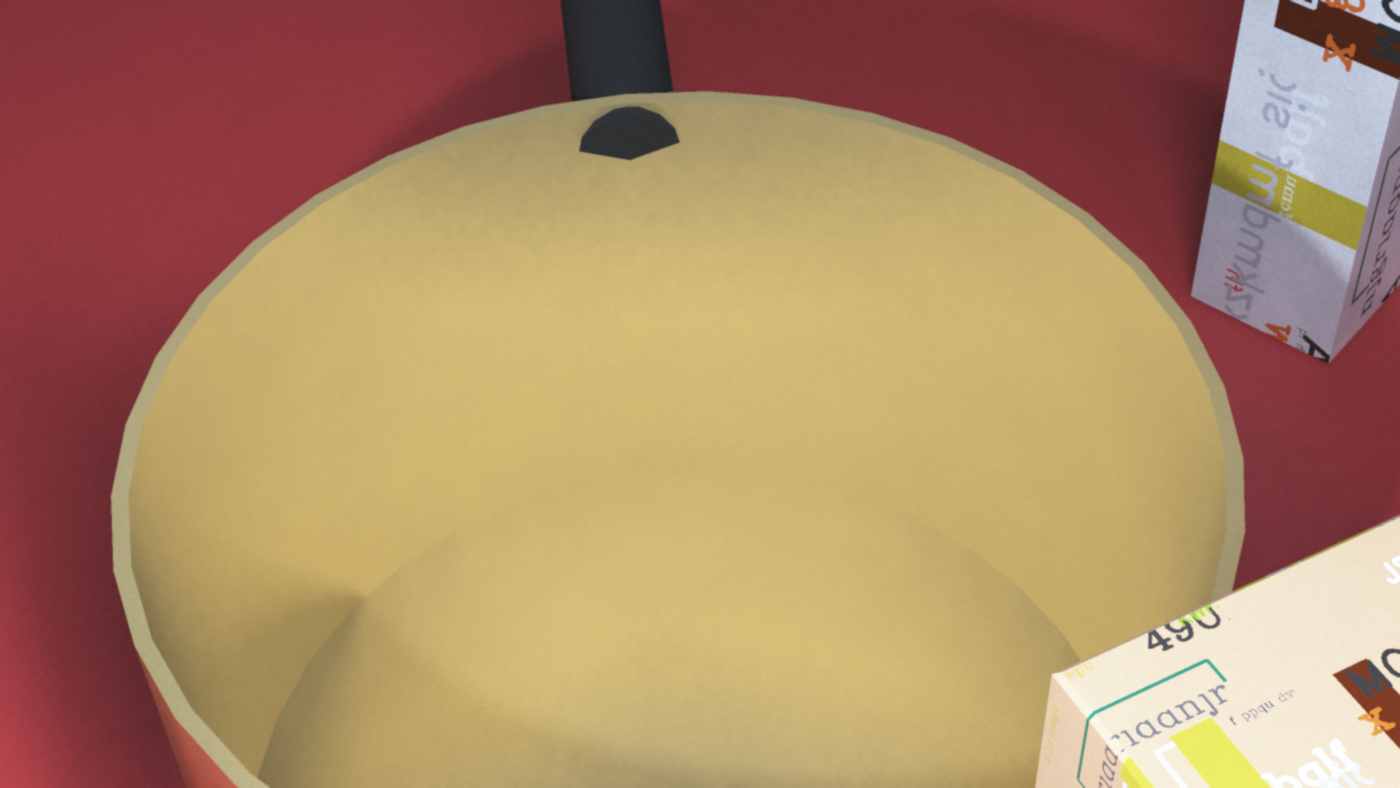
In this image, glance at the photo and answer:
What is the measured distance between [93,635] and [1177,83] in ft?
1.118

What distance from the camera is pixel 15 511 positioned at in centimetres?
55.3

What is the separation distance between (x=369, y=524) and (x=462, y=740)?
0.054m

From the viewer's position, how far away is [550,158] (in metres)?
0.481

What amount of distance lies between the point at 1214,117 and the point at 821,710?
240 mm

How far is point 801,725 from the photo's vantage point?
1.638ft

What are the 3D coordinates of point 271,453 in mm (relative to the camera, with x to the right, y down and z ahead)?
(-89, 12, 472)

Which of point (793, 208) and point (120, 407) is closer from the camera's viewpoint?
point (793, 208)

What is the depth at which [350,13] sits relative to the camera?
0.692 m

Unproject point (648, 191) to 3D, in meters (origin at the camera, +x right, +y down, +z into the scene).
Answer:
(-0.011, -0.044, 0.491)

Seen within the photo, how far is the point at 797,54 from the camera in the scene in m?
0.673

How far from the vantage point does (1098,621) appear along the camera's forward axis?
0.495 meters

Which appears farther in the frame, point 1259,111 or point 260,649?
point 1259,111

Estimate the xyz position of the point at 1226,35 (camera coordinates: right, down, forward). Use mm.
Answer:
(156, -106, 675)

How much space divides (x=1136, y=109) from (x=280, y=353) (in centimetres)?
29.1

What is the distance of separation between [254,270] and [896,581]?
169mm

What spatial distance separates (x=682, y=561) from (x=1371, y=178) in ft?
0.605

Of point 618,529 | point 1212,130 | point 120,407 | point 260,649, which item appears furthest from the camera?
point 1212,130

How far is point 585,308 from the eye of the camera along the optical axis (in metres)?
0.512

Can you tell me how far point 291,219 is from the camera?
451mm

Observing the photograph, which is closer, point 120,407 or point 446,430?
point 446,430

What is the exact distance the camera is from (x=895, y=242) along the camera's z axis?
1.597 ft

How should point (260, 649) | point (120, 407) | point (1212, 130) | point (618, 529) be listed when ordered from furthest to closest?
point (1212, 130), point (120, 407), point (618, 529), point (260, 649)
